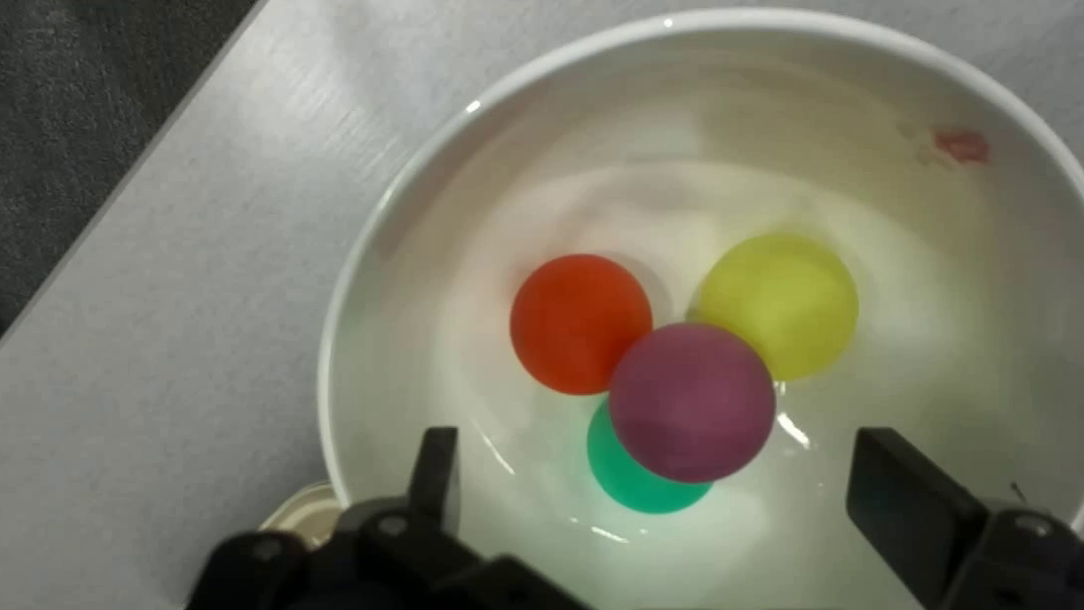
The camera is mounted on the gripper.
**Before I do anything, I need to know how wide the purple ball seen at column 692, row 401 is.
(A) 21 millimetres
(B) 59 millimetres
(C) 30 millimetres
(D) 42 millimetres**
(D) 42 millimetres

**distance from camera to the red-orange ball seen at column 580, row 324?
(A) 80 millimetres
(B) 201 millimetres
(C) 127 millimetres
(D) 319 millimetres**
(B) 201 millimetres

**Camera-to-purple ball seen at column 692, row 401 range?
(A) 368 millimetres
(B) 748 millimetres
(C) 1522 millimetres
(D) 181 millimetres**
(D) 181 millimetres

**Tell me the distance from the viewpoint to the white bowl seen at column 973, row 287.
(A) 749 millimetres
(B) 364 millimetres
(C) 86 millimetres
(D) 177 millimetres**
(D) 177 millimetres

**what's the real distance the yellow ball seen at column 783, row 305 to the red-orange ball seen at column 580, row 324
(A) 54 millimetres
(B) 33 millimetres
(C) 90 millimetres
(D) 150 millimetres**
(A) 54 millimetres

